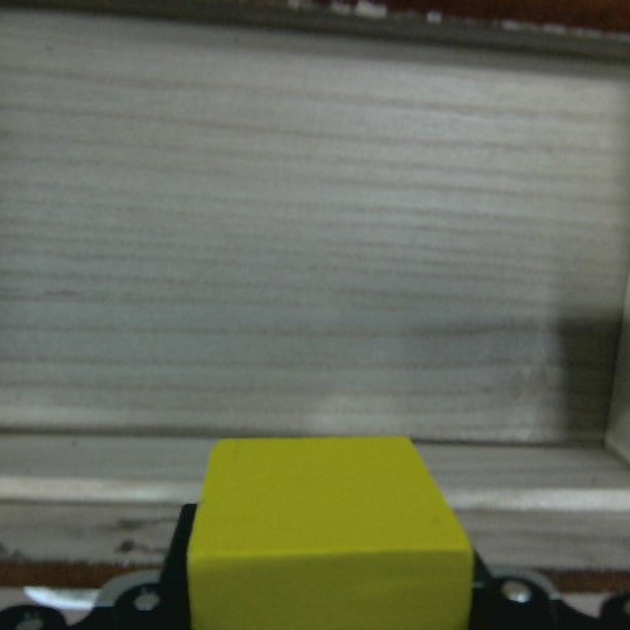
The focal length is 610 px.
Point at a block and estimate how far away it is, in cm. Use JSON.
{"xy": [327, 532], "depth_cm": 11.7}
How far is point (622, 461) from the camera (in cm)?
24.2
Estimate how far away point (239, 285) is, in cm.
23.2
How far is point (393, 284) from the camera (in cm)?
23.5
